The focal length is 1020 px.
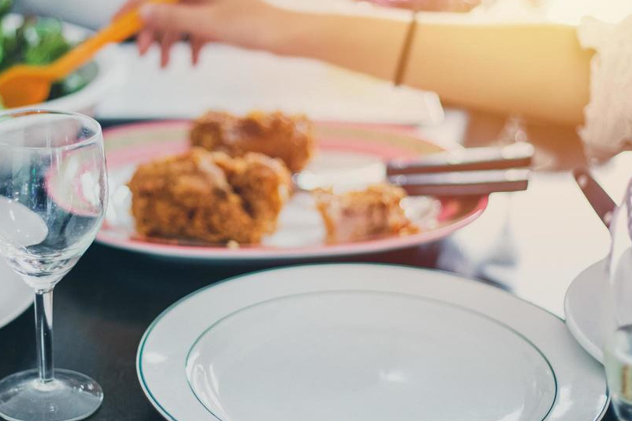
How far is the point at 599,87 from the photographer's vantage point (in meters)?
1.39

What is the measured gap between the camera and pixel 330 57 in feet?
5.10

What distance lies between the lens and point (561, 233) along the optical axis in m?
1.18

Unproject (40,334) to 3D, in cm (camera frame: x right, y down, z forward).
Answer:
(-23, 10, 83)

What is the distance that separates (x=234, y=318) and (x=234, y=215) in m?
0.21

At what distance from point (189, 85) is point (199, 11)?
0.16 m

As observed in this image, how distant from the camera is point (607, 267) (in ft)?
2.22

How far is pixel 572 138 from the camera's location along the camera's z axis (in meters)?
1.49

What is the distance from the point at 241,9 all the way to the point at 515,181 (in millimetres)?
546

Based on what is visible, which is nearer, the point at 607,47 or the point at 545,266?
the point at 545,266

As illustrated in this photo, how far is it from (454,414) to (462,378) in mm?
52

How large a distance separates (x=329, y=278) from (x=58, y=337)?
0.86 ft

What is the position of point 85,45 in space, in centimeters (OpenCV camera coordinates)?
(-32, -23, 138)

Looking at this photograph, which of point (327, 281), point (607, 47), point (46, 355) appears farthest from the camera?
point (607, 47)

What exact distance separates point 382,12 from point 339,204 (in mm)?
524

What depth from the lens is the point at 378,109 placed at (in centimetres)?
159

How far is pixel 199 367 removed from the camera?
84 centimetres

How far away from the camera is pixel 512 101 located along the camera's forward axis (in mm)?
1514

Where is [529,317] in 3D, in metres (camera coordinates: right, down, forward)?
(0.19, 0.10, 0.94)

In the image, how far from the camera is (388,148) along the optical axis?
4.58ft

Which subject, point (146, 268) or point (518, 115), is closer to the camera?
point (146, 268)

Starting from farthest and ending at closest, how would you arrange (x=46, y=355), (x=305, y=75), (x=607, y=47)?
(x=305, y=75) → (x=607, y=47) → (x=46, y=355)

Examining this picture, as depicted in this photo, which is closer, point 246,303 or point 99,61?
point 246,303
